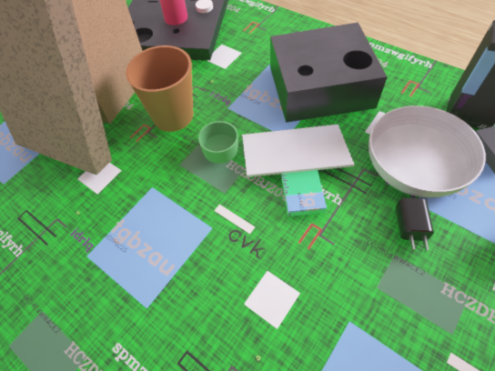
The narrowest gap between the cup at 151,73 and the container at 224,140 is 3.4 cm.
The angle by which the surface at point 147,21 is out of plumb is 90°.
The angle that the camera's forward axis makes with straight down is 31°.
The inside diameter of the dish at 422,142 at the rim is 11.6 cm.
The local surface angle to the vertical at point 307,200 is 90°.
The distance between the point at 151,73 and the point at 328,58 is 22.8 cm.
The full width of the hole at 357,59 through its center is 3.5 cm.
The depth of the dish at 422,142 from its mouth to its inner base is 2.5 cm.
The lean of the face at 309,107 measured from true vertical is 0°.
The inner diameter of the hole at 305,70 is 2.0 cm.
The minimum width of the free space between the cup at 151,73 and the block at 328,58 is 11.2 cm.
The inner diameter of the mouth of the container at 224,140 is 4.5 cm.
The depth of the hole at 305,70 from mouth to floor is 0.9 cm.
